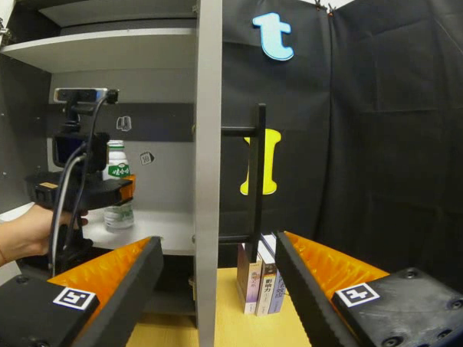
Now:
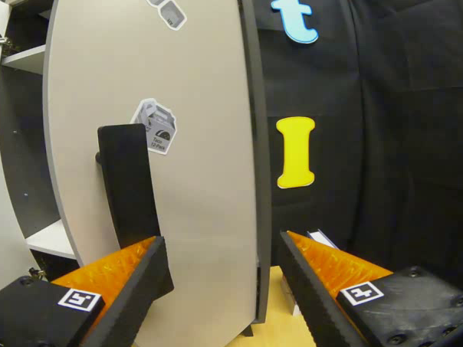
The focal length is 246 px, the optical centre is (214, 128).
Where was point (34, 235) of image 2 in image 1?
[7, 212]
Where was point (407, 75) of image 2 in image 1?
[375, 96]
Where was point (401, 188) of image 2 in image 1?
[360, 203]
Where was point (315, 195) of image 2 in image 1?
[277, 204]
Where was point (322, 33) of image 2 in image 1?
[298, 51]
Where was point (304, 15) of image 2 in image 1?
[283, 33]
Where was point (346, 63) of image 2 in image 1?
[318, 82]
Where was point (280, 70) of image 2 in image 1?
[252, 84]
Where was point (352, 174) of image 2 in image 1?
[314, 187]
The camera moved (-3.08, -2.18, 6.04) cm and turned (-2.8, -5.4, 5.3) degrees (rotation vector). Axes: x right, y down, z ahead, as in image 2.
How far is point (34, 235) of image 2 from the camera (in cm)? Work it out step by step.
Same point in image 1: (7, 212)
Lens distortion: too large to triangulate
Depth ≈ 39.5 cm
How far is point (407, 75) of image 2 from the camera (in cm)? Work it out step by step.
Same point in image 1: (375, 96)
Lens distortion: too large to triangulate
Depth ≈ 76.5 cm
